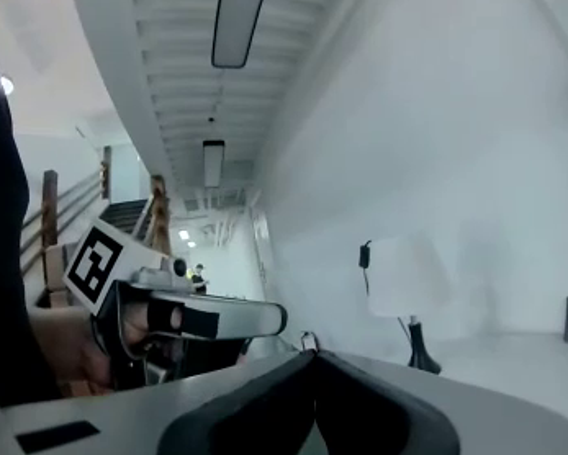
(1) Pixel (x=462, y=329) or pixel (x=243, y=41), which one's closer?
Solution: Pixel (x=462, y=329).
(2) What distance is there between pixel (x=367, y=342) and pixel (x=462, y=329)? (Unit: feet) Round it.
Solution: 2 feet.
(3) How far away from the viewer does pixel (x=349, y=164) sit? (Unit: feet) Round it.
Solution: 4 feet.
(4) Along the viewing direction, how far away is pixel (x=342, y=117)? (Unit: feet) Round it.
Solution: 4 feet.
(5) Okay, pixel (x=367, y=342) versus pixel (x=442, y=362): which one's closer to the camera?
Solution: Pixel (x=442, y=362).
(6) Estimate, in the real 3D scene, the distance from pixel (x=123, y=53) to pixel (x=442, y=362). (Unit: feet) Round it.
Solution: 7 feet.
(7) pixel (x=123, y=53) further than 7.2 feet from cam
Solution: No.
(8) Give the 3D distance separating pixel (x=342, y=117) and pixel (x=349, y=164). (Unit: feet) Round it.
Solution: 1 foot.
